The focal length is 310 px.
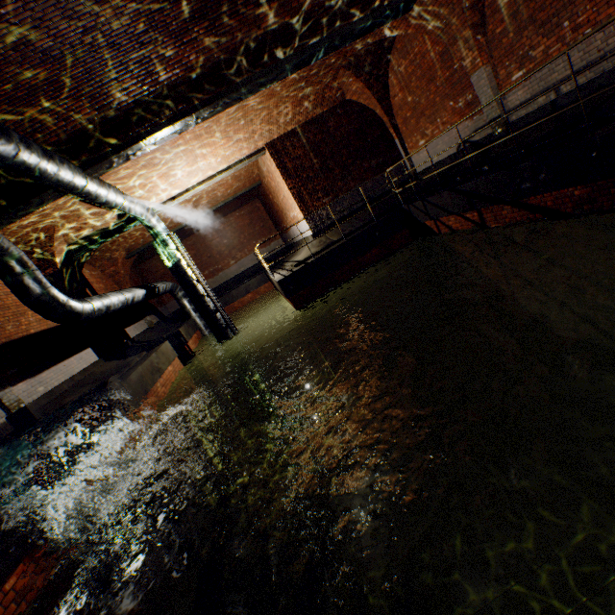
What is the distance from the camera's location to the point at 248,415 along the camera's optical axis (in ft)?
44.5

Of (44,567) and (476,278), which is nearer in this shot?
(44,567)

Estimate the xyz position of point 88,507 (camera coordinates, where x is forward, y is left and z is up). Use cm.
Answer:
(521, 371, -340)

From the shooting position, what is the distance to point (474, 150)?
9453 millimetres

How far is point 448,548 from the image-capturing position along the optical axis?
18.9 ft

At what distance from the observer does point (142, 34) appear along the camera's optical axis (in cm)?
477

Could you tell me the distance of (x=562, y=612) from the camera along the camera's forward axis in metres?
4.21

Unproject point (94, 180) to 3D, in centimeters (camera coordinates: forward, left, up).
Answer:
(697, 482, 289)

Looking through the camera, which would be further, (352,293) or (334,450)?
(352,293)

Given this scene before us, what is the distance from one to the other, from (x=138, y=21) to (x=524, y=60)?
26.2 feet

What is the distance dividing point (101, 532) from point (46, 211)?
25.4ft

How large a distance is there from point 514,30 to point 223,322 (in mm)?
11834

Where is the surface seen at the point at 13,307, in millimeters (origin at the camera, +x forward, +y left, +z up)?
(8922, 8518, -14)

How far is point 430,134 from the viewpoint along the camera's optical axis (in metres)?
10.9

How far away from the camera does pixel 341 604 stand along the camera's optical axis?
5.66 m

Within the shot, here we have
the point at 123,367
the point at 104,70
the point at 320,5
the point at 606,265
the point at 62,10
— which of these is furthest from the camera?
the point at 123,367

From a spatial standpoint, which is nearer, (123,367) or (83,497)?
(83,497)

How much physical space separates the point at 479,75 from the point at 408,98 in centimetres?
332

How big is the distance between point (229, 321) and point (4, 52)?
359 inches

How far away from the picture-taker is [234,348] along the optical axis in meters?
12.4

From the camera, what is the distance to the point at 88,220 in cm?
1000

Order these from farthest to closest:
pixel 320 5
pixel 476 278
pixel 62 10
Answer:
pixel 476 278 → pixel 320 5 → pixel 62 10

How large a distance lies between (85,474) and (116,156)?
633cm
